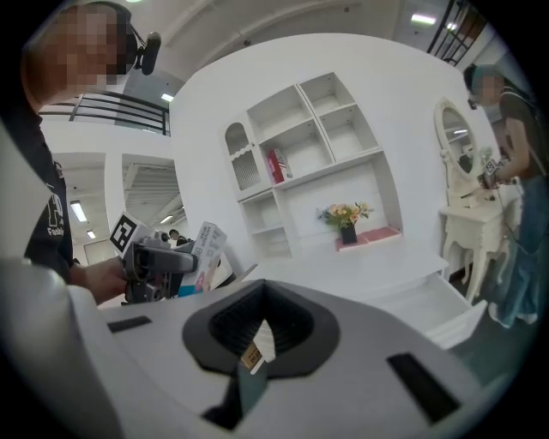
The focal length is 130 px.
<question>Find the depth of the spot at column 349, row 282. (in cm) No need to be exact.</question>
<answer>45 cm</answer>
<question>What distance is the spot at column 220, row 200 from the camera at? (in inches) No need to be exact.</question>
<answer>52 in</answer>
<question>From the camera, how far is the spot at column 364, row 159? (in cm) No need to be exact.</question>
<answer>65 cm</answer>
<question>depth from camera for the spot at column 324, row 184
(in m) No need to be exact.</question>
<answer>0.91 m</answer>
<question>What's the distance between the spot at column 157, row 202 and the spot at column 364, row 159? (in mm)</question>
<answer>4889 mm</answer>
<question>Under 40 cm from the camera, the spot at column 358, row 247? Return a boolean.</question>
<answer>false</answer>
